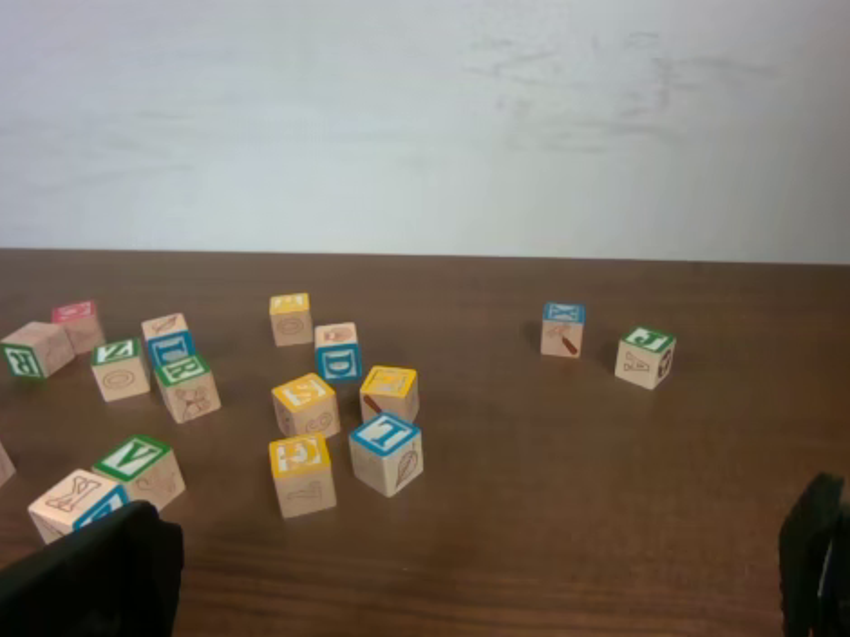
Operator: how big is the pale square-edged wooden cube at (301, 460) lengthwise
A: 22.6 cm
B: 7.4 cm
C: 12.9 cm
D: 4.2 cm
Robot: D: 4.2 cm
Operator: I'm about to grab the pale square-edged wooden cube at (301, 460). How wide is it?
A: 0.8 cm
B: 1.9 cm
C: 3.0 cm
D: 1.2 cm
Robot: C: 3.0 cm
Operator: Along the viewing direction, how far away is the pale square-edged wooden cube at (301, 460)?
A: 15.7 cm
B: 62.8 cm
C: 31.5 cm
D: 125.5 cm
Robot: C: 31.5 cm
